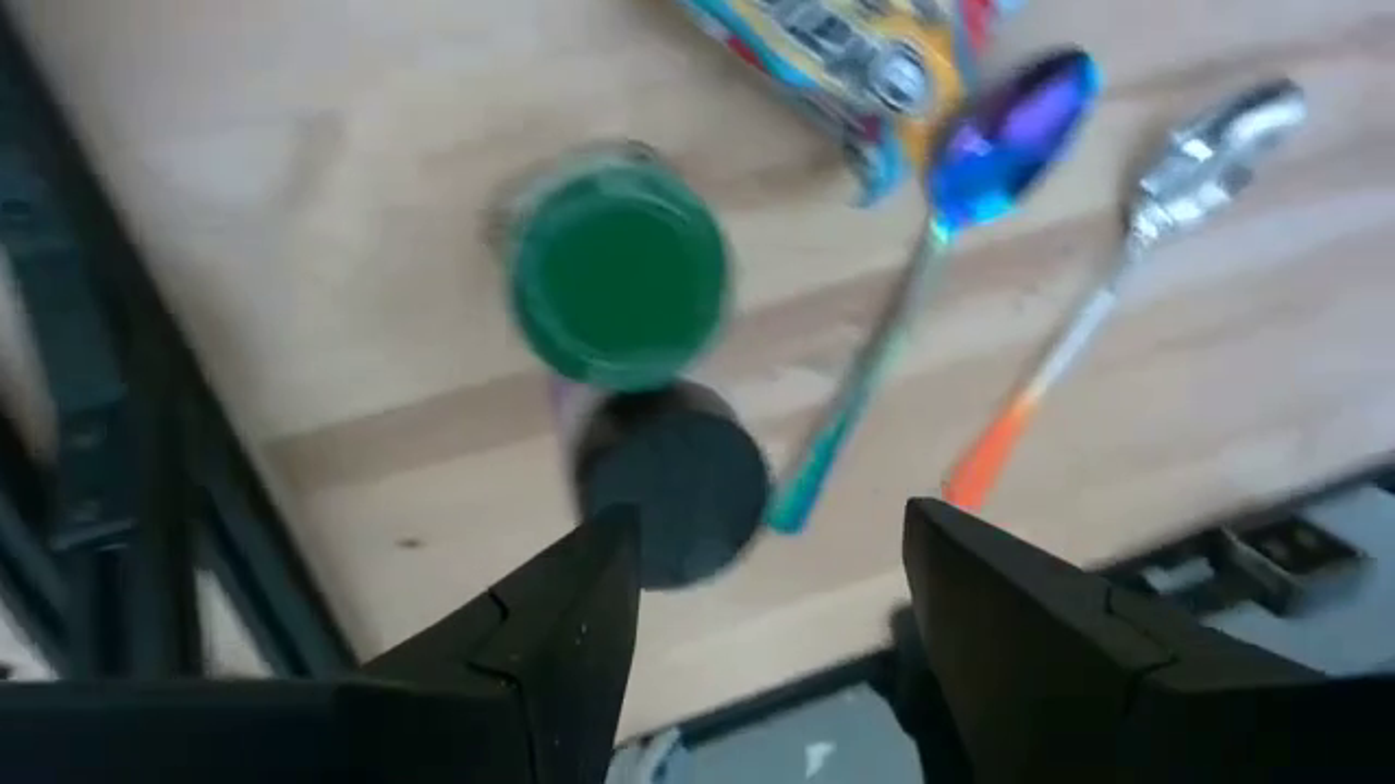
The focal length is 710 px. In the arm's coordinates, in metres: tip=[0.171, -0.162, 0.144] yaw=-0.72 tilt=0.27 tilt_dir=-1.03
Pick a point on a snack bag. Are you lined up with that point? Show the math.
Snack bag: pixel (829, 55)
Going straight down, the gripper lands at: (699, 408)
Error right in the picture ~ 0.057 m
Error up in the picture ~ 0.067 m
Picture right, in the arm's axes = (cos(yaw), sin(yaw)) = (cos(-0.72), sin(-0.72)) = (0.752, -0.659)
Picture up, in the arm's axes = (-sin(yaw), cos(yaw)) = (0.659, 0.752)
Move = error right * picture right + error up * picture up = 0.057 * (0.752, -0.659) + 0.067 * (0.659, 0.752) = (0.087, 0.013) m
Goal = tip + move = (0.171, -0.162) + (0.087, 0.013) = (0.258, -0.149) m
Distance to move = sqrt(0.087**2 + 0.013**2) = 0.088 m
Lined up (within 0.02 m)? 0.088 >= 0.02, so no
